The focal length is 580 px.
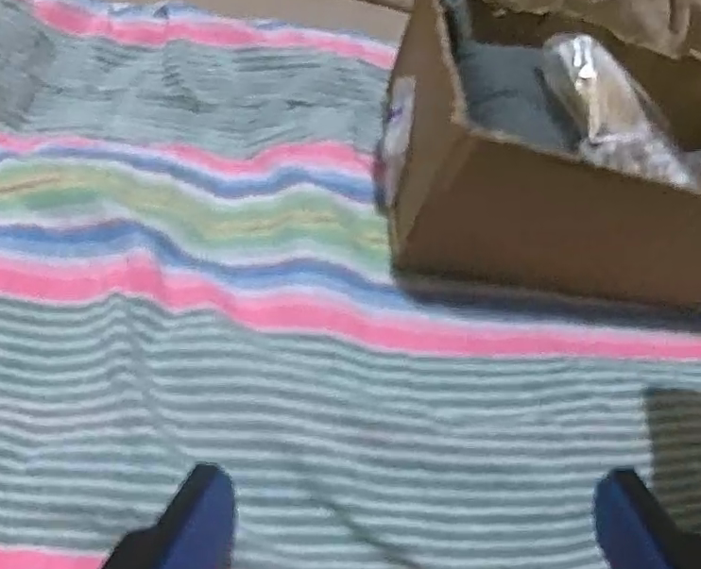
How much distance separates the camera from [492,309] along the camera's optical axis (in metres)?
0.208

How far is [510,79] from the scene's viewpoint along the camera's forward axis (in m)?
0.211

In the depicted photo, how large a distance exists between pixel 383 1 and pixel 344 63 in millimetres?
184

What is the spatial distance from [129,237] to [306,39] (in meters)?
0.149

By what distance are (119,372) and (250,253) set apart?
0.220 feet

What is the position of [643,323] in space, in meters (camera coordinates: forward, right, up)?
(0.218, 0.121, -0.015)

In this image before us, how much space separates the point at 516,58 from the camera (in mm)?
218

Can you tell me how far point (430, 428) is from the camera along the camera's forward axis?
17.0 centimetres

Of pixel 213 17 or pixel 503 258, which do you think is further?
pixel 213 17

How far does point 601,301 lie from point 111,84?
249 mm

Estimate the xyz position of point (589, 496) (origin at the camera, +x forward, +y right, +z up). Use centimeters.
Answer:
(16.6, 7.6, -6.8)

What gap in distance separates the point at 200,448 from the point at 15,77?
0.210 m

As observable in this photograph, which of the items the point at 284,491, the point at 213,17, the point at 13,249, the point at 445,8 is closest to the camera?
the point at 284,491

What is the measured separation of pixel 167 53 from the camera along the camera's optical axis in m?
0.266

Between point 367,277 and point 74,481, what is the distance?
0.119 m

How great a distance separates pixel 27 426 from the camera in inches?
5.97

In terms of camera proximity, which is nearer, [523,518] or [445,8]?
[523,518]

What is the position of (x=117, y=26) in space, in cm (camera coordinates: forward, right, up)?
(26.6, -12.4, 13.6)

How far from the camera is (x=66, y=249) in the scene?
189mm

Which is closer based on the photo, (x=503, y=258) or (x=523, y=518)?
(x=523, y=518)

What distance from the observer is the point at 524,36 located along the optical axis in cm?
25.2

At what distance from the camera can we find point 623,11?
409 millimetres

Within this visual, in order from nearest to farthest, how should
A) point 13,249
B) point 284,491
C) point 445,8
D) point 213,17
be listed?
1. point 284,491
2. point 13,249
3. point 445,8
4. point 213,17
